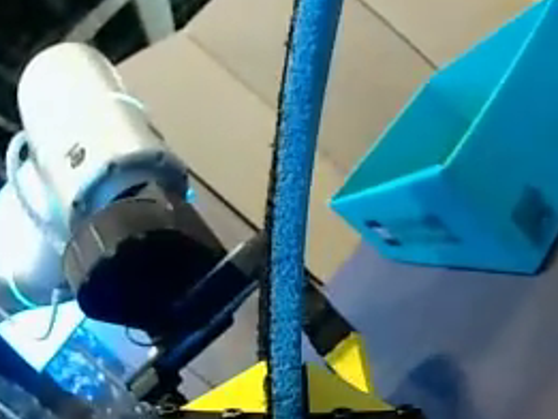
**Question:** Which is nearer to us in this shot, the point at 497,234 or the point at 381,255?
**Answer:** The point at 497,234.

**Question:** Given the point at 490,58 and the point at 385,193, return the one closer to the camera.
**Answer:** The point at 385,193.

**Question:** How far is the point at 202,150 from me, looking through this camera?
**Answer:** 199.2 centimetres.

**Question:** Let me check the distance from the point at 445,129 to the point at 381,255.
**Answer:** 25.2 centimetres.

**Question:** What's the depth to the point at 539,308?
**Answer:** 33.2 centimetres.

